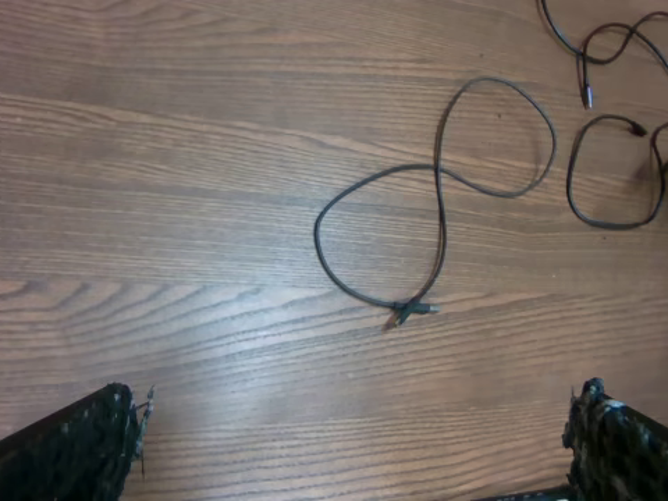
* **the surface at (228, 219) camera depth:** 43 centimetres
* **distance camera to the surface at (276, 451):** 39 centimetres
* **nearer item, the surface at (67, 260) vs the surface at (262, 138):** The surface at (67, 260)
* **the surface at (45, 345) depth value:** 36 centimetres
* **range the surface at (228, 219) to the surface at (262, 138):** 9 centimetres
